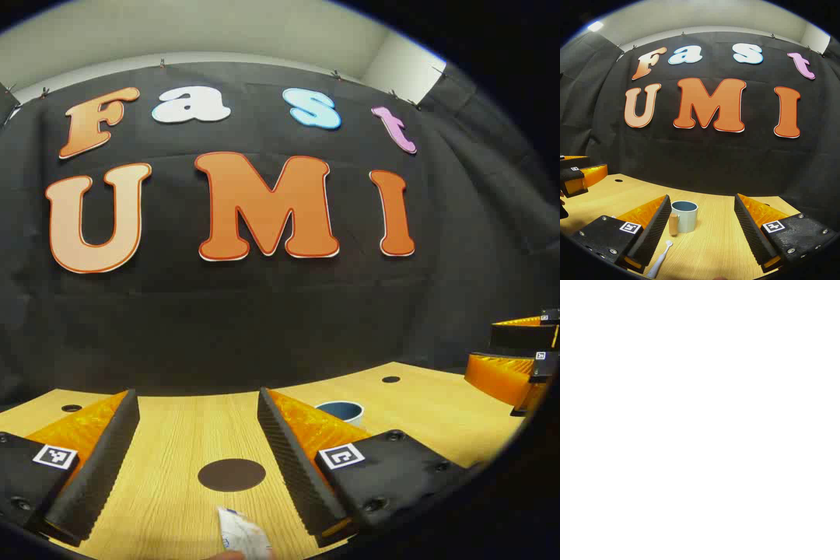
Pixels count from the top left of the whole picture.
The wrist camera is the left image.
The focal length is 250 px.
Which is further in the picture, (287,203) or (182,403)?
(287,203)

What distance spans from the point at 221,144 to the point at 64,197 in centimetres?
45.9

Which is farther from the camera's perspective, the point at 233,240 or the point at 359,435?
the point at 233,240

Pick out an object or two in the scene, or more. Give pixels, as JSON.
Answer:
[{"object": "round dark coaster", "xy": [232, 475]}, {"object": "wooden desktop", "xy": [167, 482]}]

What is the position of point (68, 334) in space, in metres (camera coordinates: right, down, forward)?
(-0.504, 0.155, 0.430)

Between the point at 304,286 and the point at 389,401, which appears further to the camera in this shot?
the point at 304,286

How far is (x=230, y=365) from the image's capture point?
567 mm

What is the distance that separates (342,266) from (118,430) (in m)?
0.675

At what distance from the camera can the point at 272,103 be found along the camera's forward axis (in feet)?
2.111

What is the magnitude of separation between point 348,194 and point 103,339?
0.823 meters

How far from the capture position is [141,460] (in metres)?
0.217

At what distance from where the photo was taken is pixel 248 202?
0.595m

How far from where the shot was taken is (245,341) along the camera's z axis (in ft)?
1.928

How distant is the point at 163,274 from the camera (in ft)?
1.728

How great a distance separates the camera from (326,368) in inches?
25.88

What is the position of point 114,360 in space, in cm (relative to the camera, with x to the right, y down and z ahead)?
(-38.1, 22.6, 46.9)

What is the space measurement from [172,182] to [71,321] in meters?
0.475

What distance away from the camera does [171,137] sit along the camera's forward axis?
0.538m
